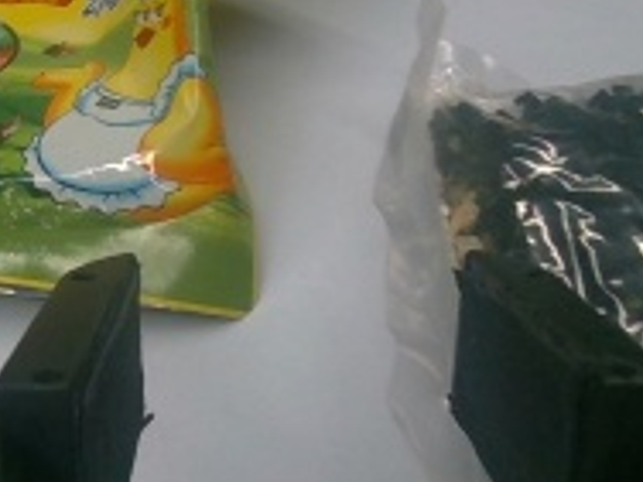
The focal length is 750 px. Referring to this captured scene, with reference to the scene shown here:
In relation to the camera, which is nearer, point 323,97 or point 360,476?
point 360,476

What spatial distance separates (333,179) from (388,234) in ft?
0.093

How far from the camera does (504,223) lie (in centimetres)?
19.1

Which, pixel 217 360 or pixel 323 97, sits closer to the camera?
pixel 217 360

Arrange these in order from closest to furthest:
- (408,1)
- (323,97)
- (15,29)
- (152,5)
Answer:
(152,5) → (15,29) → (323,97) → (408,1)

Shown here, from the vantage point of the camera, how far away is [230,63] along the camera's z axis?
281 millimetres

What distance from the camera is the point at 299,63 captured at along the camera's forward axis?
281 millimetres

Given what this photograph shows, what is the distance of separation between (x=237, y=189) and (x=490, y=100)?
81 mm

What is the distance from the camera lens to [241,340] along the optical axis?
0.195 meters

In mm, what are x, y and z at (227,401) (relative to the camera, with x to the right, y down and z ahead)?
(-24, 40, 182)

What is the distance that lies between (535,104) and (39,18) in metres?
0.160

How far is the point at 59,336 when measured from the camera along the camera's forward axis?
0.076 m

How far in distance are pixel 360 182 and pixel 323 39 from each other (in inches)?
3.28

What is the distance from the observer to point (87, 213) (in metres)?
0.188

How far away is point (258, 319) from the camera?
0.200 meters

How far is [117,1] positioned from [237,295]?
0.108 meters

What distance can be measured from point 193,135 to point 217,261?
0.112 ft

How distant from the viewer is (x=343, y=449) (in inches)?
6.89

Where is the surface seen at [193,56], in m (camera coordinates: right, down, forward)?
(-0.035, -0.050, 0.202)

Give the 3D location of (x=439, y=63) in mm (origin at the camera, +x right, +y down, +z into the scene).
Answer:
(42, -65, 280)

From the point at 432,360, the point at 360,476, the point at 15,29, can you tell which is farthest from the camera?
the point at 15,29

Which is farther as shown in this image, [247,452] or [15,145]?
[15,145]

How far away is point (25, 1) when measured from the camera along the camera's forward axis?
0.244m
